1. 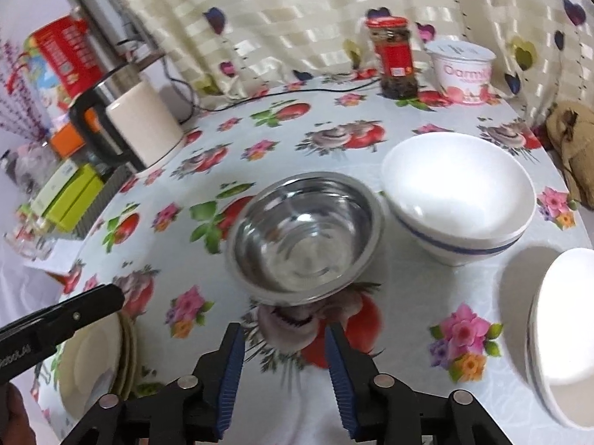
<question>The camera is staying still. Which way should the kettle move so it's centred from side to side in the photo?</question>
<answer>right</answer>
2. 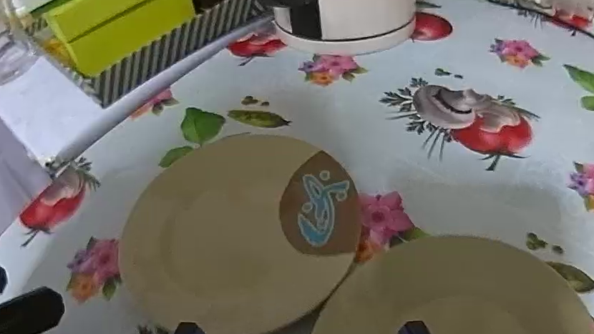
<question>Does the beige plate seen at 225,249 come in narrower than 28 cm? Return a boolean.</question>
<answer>true</answer>
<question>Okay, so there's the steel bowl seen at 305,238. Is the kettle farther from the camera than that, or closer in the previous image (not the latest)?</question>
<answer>farther</answer>
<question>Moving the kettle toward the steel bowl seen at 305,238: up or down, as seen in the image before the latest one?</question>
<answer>down</answer>
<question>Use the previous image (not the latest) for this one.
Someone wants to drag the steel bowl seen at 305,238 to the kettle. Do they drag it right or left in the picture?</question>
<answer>left</answer>
